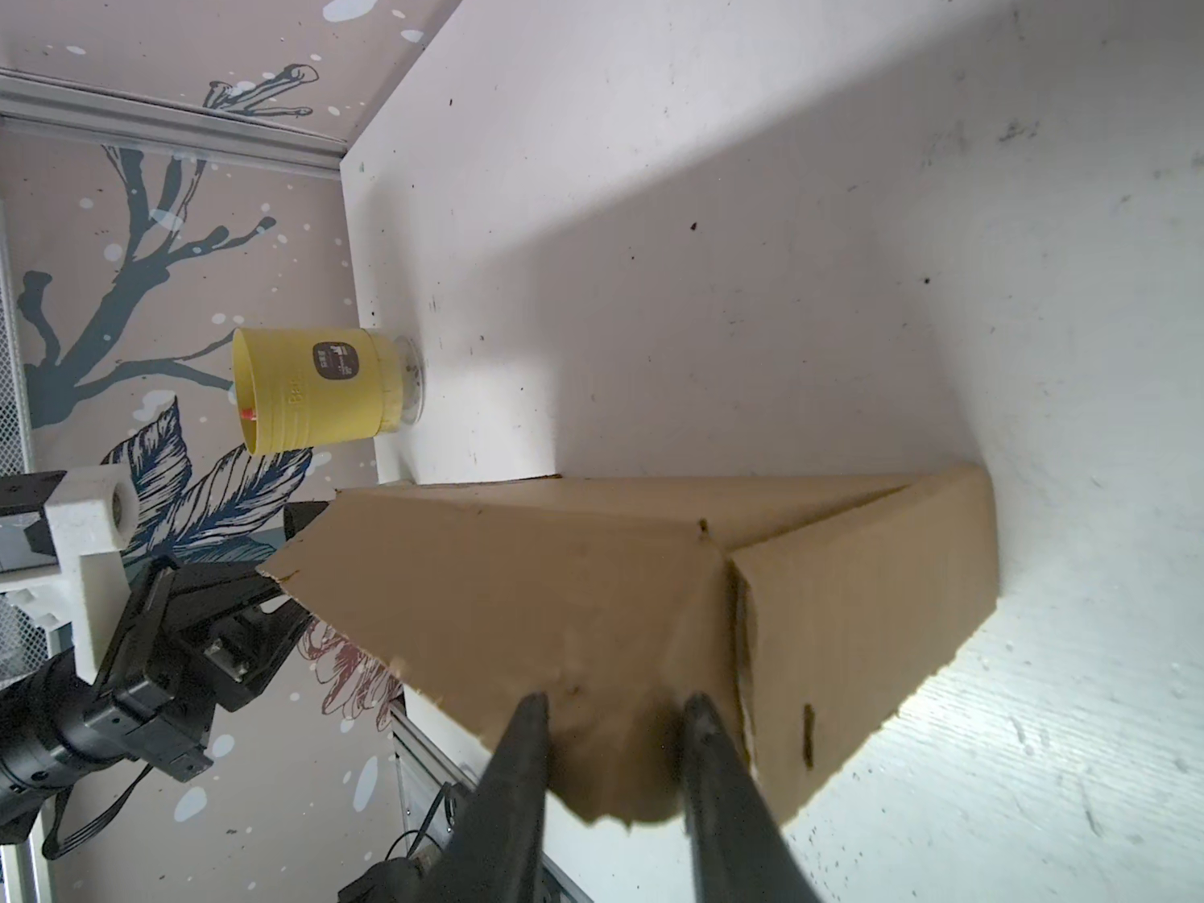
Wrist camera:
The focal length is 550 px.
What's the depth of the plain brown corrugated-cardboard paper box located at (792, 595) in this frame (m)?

Around 0.113 metres.

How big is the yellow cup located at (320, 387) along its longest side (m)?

Around 0.174 metres.

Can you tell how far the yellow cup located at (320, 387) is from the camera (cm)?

Around 51.3 centimetres.

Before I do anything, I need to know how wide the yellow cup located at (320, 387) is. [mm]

Around 105 millimetres.

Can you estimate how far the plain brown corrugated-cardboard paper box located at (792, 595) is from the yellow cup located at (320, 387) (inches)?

Around 20.2 inches.

